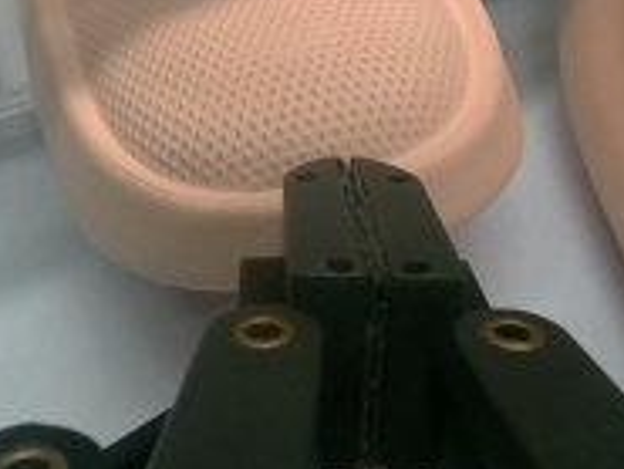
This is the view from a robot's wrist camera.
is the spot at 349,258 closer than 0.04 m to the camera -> no
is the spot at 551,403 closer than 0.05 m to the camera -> no
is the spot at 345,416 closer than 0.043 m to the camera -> no
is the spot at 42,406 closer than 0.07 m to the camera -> no
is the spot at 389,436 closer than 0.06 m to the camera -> no
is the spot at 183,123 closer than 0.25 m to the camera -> yes
